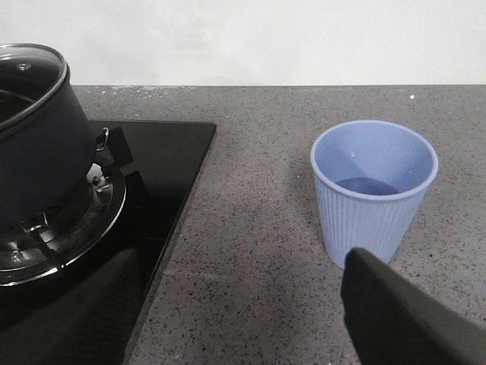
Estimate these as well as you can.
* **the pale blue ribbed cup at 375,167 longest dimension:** 11.0 cm.
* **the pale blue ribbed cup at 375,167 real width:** 7.2 cm.
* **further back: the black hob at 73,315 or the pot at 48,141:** The pot.
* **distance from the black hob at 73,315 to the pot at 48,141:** 24.8 cm.
